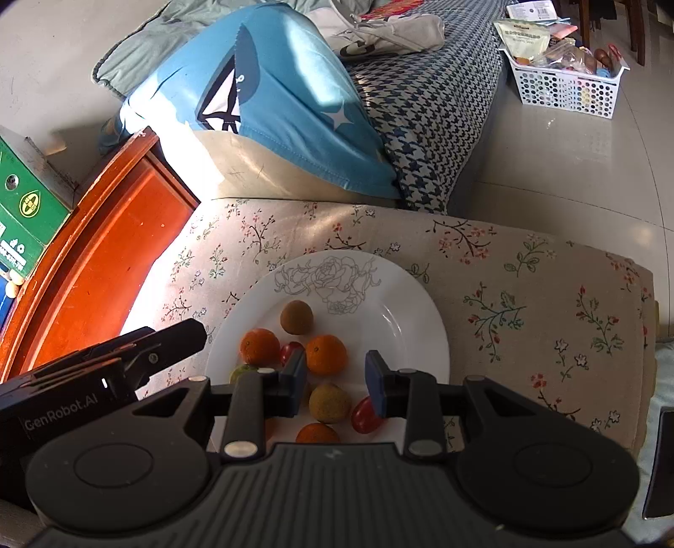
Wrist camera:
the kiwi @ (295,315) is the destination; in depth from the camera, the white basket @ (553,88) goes closer
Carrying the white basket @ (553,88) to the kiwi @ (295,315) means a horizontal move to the left in the frame.
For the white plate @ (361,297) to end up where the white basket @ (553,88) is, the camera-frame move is 661 millimeters right, 613 millimeters up and 403 millimeters forward.
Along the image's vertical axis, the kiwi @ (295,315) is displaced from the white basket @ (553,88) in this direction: down.
